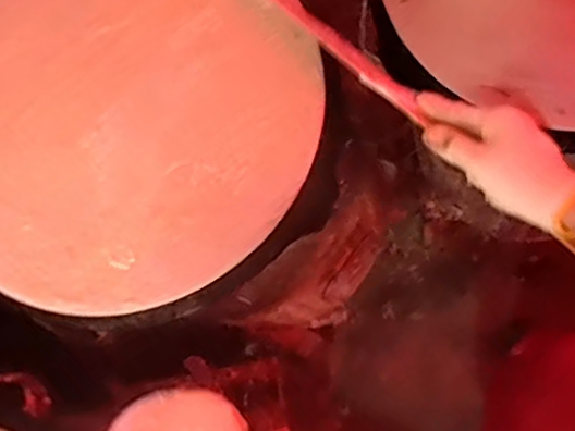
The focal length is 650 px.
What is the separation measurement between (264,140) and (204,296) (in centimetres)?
14.7

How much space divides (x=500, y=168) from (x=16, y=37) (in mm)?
471

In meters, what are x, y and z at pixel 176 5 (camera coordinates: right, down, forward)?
(-0.096, -0.198, 0.642)

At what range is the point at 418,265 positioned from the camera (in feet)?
4.366

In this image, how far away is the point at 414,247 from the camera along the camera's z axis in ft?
4.428

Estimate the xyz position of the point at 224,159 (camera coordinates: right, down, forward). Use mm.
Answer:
(-49, -50, 601)

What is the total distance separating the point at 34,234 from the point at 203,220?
0.511 feet

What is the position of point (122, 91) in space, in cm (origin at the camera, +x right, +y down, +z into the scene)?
(-14.3, -11.4, 63.7)

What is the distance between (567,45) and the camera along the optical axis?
545 millimetres

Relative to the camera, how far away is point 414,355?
128.4 centimetres

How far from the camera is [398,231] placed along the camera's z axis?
1.362 meters

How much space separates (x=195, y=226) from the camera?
0.587 m

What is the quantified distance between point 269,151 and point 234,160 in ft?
0.105

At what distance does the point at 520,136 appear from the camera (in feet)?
1.561

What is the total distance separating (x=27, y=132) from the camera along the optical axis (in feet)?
2.144

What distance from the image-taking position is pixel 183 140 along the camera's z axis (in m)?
0.613

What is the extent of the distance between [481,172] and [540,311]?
921 mm
